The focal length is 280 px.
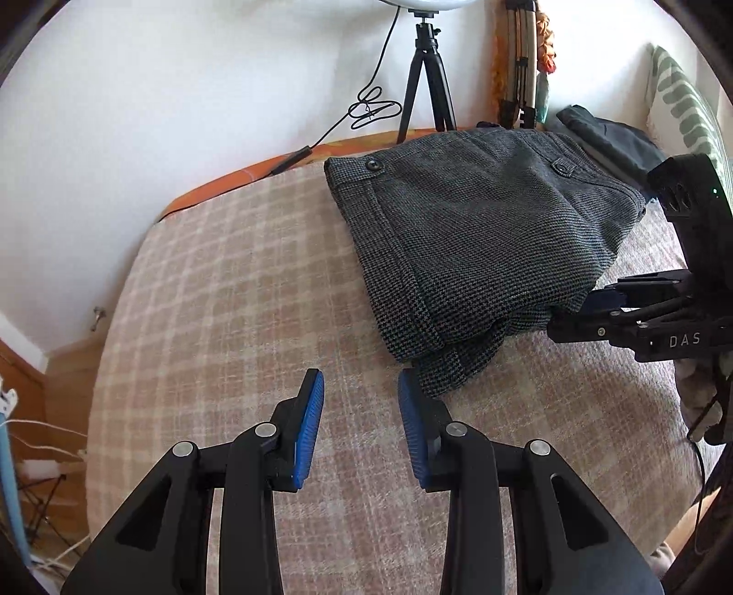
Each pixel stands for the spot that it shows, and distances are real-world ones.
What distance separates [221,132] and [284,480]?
0.492m

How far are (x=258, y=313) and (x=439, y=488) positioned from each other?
7.59 inches

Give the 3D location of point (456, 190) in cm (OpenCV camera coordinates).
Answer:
(8.7, -10.4, 23.4)

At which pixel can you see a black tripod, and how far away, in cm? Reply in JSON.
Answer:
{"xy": [437, 79], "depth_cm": 28.7}

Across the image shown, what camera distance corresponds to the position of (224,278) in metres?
0.252

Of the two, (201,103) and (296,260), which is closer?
(296,260)

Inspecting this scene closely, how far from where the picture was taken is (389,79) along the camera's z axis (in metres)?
0.347

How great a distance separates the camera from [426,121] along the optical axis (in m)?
0.417

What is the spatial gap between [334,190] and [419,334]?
18.6 cm

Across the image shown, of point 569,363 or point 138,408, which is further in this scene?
point 138,408

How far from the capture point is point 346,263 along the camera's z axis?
0.238 meters

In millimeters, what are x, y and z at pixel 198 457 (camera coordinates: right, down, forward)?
(-48, 45, 63)

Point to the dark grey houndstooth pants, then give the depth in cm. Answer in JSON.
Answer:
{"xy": [472, 238], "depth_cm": 19.3}

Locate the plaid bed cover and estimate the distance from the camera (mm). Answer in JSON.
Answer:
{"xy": [238, 321], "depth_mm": 219}

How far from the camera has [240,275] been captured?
250 millimetres

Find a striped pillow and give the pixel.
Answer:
[683,110]

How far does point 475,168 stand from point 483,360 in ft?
0.682

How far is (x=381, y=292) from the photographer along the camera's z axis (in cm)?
17.3

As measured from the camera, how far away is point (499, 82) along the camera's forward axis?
33.6 cm

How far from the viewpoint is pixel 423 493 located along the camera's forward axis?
0.130 m

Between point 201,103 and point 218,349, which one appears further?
point 201,103
